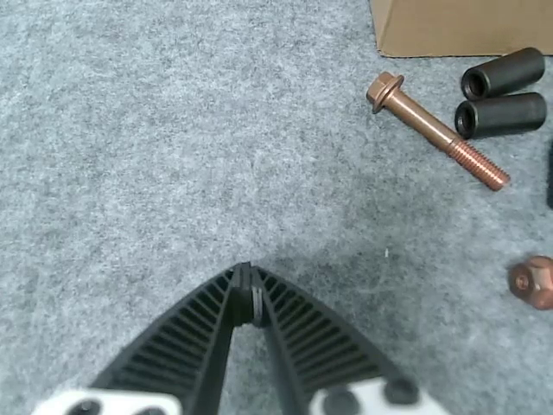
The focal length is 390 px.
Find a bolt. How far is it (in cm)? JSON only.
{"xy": [436, 130], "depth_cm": 18.0}
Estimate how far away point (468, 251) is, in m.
0.17
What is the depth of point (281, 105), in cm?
19.6
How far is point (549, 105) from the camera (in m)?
0.20
